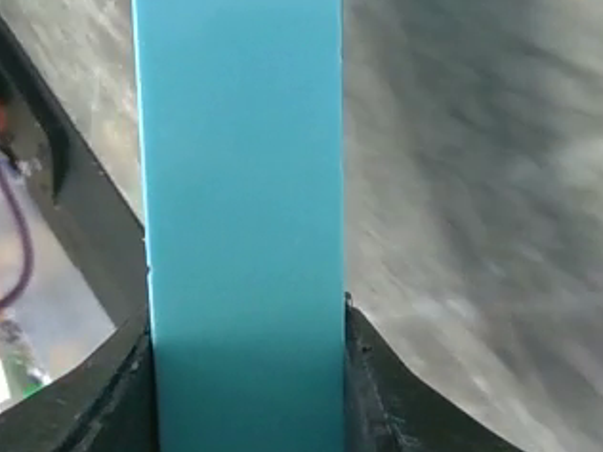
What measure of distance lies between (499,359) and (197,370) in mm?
90

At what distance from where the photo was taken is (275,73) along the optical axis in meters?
0.113

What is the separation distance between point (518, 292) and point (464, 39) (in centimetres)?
5.7

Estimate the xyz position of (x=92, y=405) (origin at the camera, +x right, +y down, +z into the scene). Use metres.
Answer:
(-0.026, 0.022, 0.092)

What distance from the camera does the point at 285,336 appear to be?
0.388 feet

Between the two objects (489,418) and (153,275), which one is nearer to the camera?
(153,275)

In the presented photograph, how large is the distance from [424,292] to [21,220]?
0.397m

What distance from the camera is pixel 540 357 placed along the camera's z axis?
0.555 ft

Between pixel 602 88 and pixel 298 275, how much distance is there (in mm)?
61

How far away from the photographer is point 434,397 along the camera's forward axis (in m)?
0.095

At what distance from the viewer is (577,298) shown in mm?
153

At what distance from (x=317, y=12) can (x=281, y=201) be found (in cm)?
2.9

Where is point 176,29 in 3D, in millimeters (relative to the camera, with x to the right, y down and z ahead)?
(-19, -29, 111)

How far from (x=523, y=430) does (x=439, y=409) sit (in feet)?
0.346

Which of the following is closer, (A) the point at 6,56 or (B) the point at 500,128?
(B) the point at 500,128

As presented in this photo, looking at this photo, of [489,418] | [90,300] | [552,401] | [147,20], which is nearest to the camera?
[147,20]

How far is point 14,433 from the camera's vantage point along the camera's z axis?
0.269 feet

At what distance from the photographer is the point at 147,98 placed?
0.113 meters

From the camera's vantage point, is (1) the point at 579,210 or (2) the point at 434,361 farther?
(2) the point at 434,361

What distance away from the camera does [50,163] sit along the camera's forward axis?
1.299ft

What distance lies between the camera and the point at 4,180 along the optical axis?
52.3 cm

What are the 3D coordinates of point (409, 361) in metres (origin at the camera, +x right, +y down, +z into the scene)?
(0.031, 0.038, 0.214)

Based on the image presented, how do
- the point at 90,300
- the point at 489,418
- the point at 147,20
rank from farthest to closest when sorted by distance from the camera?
the point at 90,300
the point at 489,418
the point at 147,20
